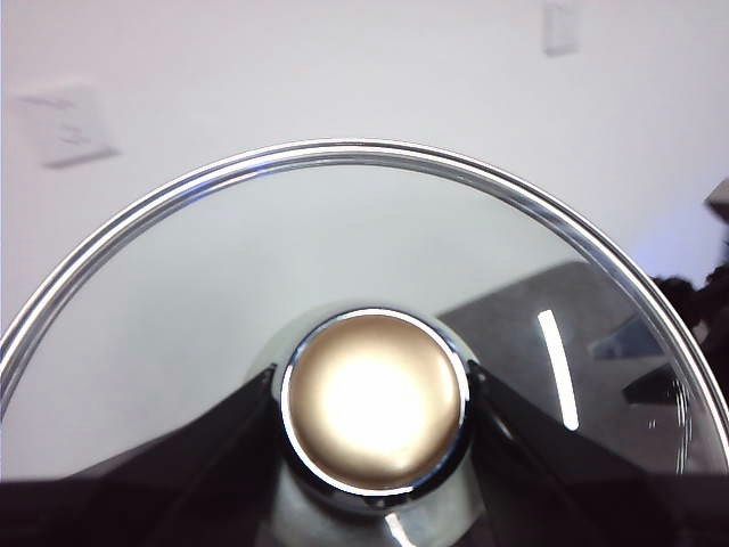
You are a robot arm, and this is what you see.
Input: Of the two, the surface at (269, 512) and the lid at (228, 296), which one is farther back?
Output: lid at (228, 296)
